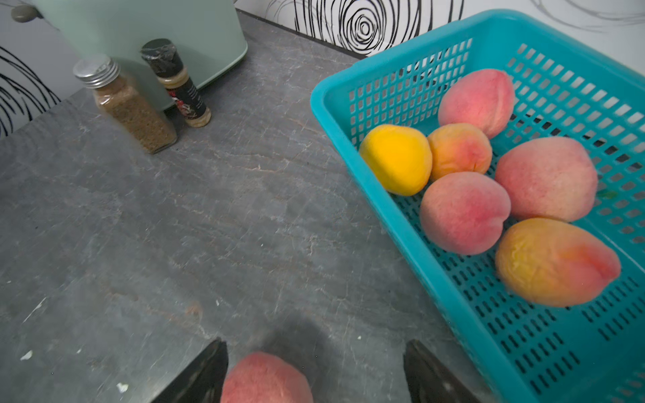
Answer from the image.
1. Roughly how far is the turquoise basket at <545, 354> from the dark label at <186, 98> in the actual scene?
483 mm.
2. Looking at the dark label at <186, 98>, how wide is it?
35 mm.
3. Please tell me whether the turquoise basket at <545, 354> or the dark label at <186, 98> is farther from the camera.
The dark label.
